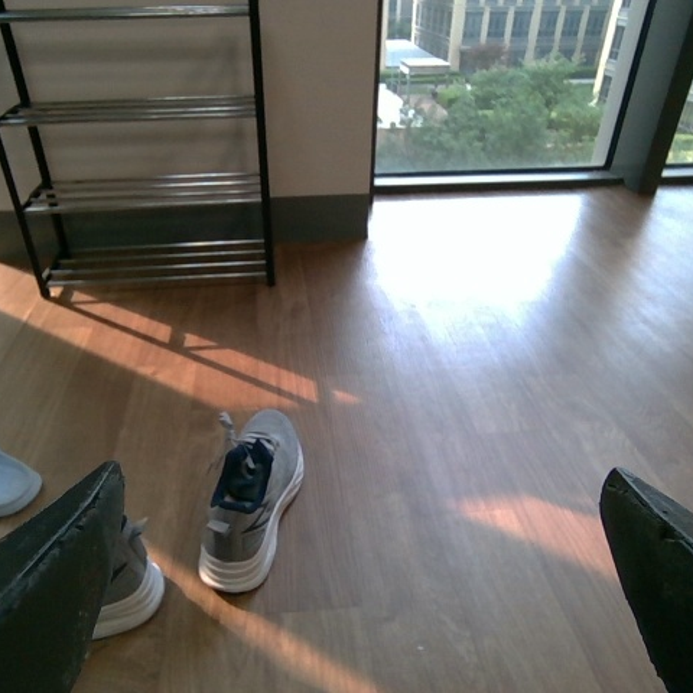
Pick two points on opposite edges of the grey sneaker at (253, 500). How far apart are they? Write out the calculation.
Real size ≈ 23.3 cm
Endpoints: (240, 591), (267, 411)
Size in pixels = √((267 - 240)² + (591 - 411)²) = 182 px
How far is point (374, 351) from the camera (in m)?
1.043
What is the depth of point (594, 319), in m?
1.127
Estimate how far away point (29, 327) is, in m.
1.119
